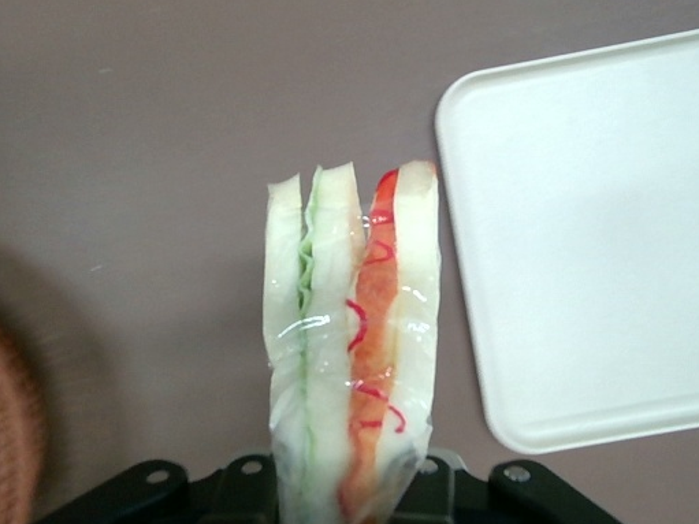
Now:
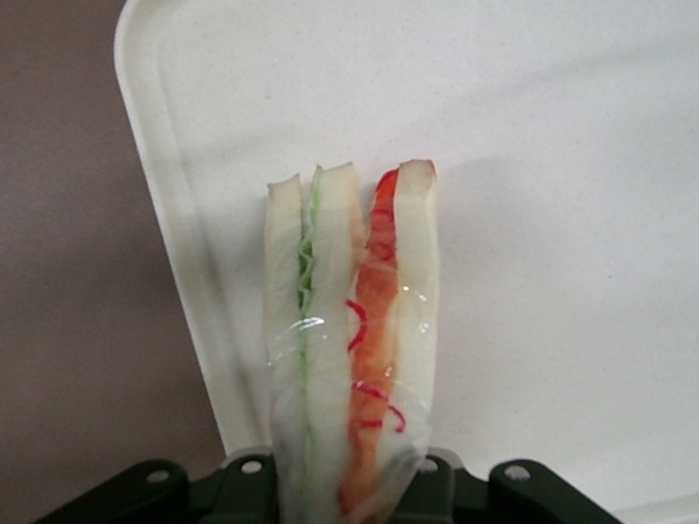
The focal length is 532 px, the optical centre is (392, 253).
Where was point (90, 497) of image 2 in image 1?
on the gripper
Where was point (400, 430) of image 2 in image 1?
moved
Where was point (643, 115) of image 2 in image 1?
out of view
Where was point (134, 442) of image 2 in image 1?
hidden
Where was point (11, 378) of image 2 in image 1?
hidden
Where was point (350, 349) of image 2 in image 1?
moved
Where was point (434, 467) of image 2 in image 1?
on the gripper
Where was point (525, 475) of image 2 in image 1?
on the gripper
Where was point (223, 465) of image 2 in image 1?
on the gripper
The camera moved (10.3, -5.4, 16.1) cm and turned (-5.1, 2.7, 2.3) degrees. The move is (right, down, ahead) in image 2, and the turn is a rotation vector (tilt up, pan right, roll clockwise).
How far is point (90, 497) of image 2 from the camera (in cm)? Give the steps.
Match in image 1: it moves with the camera, so can't triangulate
Depth ≈ 10.5 cm
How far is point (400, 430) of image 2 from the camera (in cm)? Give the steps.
Match in image 1: it moved, so can't triangulate
Depth ≈ 11.3 cm
